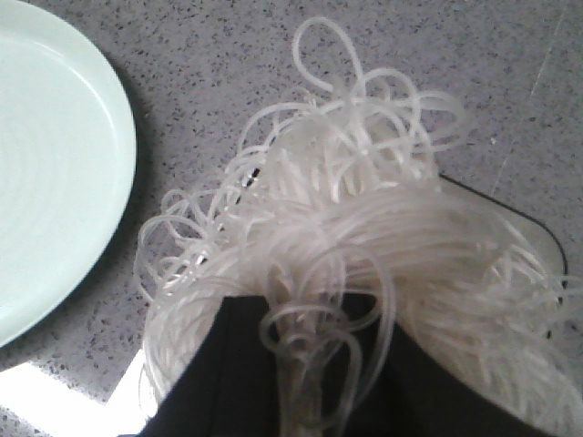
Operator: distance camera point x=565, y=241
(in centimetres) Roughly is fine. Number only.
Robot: 23
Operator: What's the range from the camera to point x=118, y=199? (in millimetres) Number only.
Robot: 197
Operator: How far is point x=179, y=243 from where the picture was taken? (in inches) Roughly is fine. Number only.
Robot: 8
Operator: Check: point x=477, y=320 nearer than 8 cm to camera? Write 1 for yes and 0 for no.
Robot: 0
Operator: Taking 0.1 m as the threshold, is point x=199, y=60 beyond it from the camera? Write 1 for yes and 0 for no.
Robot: 1
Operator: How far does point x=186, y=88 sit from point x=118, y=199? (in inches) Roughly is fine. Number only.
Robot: 3
